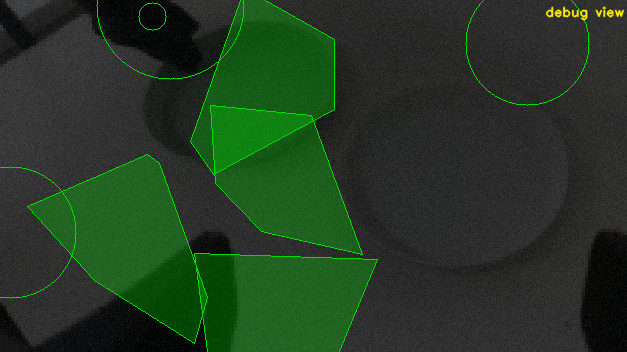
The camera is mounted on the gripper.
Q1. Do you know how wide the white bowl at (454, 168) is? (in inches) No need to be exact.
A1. 7

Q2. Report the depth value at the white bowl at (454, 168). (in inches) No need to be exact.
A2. 19

